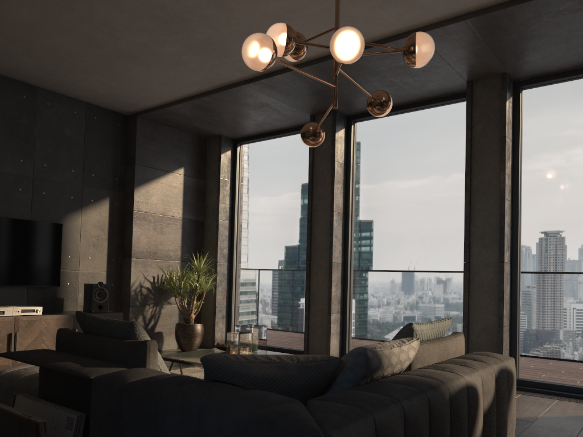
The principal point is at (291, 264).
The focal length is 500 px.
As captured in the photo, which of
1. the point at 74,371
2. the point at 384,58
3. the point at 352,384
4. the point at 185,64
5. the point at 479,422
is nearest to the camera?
the point at 352,384

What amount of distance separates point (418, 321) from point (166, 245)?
342 centimetres

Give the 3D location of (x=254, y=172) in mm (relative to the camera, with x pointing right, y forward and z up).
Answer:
(-518, 7087, 1296)

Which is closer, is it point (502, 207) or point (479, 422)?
point (479, 422)

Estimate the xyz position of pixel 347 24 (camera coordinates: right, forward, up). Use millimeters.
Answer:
(453, 4057, 1941)

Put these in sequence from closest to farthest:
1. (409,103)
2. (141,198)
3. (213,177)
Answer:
(409,103)
(141,198)
(213,177)

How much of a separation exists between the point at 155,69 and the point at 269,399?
173 inches

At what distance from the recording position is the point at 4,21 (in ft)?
13.7

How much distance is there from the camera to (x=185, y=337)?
253 inches

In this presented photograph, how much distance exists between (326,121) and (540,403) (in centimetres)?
380

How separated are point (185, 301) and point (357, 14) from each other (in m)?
4.08

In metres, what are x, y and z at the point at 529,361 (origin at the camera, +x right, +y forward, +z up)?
(2.28, 4.81, -0.93)

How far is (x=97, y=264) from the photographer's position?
6.16 m

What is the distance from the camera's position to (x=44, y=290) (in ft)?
18.5

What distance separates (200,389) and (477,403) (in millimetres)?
1266

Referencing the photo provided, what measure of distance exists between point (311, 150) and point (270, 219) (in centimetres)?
120

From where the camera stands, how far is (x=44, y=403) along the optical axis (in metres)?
2.37

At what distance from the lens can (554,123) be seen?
15.7 ft

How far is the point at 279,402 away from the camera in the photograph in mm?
1591

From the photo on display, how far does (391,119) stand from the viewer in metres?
5.82

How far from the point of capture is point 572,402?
4300mm

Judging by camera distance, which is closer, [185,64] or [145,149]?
[185,64]

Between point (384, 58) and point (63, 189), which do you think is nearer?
point (384, 58)
